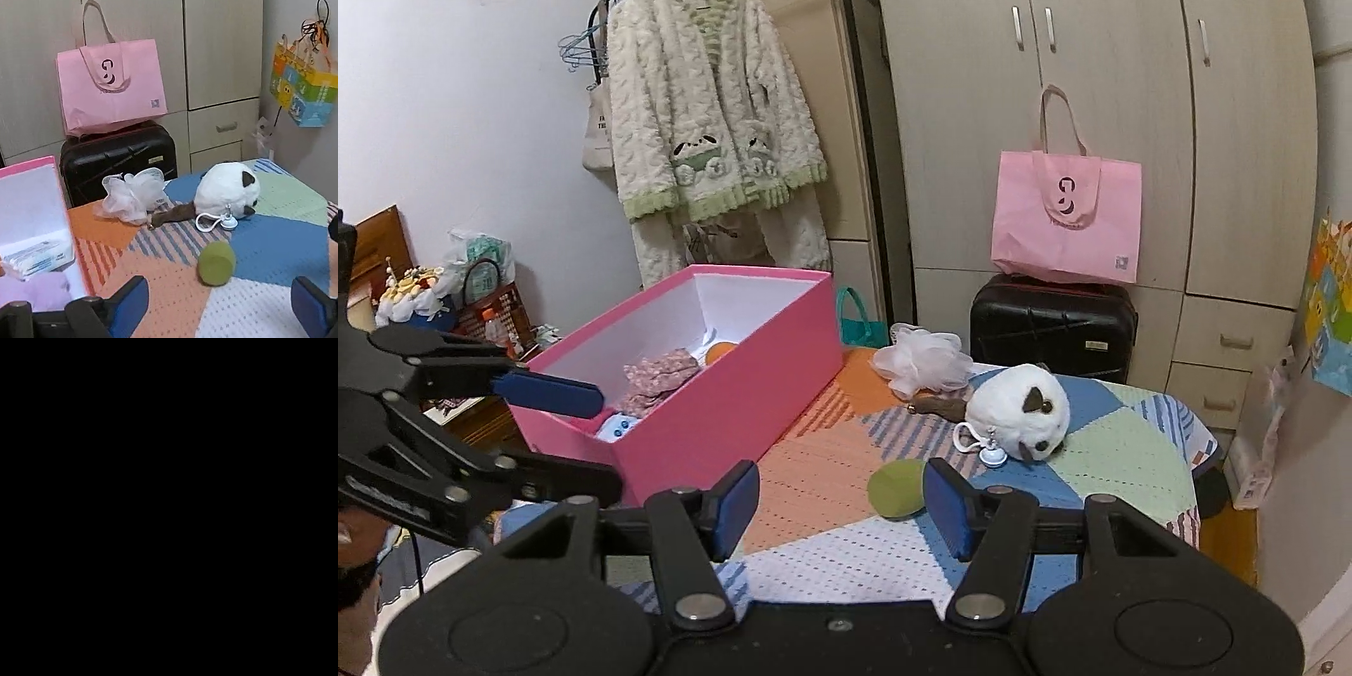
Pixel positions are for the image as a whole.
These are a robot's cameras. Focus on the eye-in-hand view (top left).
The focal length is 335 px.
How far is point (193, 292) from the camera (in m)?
0.343
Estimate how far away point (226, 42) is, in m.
1.169
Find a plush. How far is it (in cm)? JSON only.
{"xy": [229, 190], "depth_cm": 40.6}
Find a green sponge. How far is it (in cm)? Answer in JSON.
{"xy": [216, 263], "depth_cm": 33.9}
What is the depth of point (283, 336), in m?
0.295
